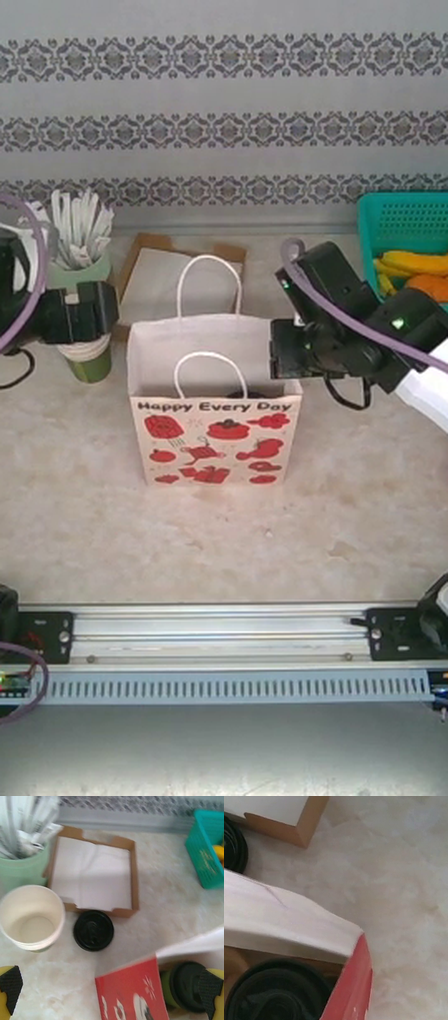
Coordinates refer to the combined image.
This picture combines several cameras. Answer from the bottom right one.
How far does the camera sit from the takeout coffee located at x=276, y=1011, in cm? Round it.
In camera coordinates, the takeout coffee located at x=276, y=1011 has a depth of 24 centimeters.
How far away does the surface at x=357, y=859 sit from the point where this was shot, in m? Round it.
From where the picture was taken, the surface at x=357, y=859 is about 0.37 meters away.
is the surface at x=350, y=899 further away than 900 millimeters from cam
No.
